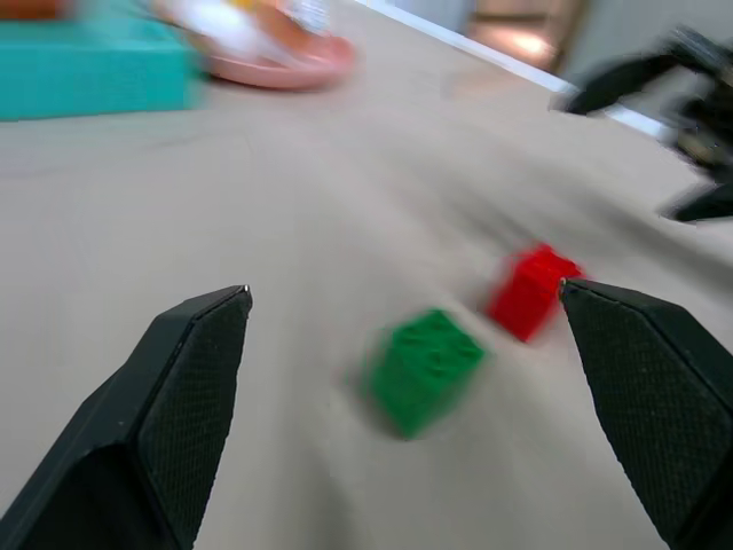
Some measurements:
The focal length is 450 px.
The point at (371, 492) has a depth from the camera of 6.4 in.
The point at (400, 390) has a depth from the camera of 6.8 in.
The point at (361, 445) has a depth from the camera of 7.0 in.
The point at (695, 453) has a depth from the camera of 2.4 in.
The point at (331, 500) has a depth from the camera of 6.2 in.
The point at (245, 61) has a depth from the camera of 14.9 in.
